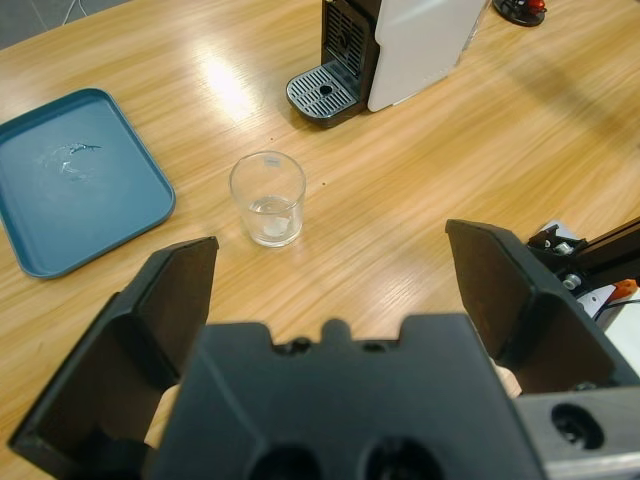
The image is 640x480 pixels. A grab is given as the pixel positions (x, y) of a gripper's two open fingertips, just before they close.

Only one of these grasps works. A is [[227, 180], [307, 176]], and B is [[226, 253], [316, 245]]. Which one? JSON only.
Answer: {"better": "A", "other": "misses"}

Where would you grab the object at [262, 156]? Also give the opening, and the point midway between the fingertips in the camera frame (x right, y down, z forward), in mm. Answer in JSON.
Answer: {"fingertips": [[226, 200], [312, 191]], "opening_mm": 90, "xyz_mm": [-60, -68, 316]}

